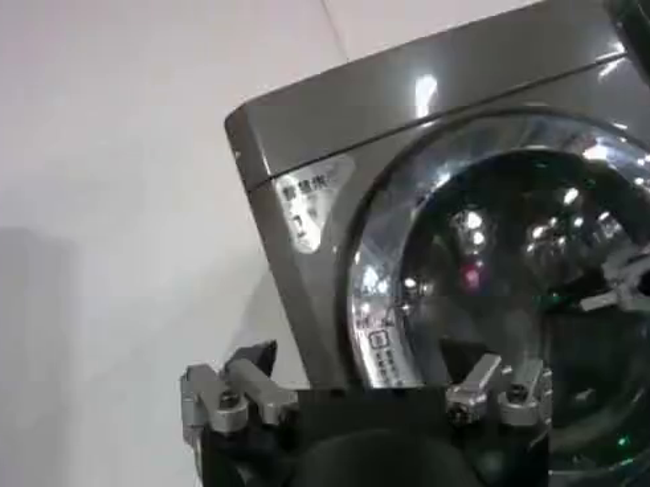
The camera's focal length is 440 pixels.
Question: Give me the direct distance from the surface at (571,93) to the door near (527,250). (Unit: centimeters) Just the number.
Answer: 26.7

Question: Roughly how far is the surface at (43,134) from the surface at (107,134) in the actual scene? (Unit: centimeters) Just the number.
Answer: 22.9

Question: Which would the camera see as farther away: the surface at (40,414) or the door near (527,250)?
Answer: surface at (40,414)

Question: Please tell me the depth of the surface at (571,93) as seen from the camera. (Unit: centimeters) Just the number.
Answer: 68.4

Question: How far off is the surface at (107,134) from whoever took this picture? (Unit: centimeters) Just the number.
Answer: 159.1

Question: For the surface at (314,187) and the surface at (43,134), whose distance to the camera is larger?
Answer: surface at (43,134)

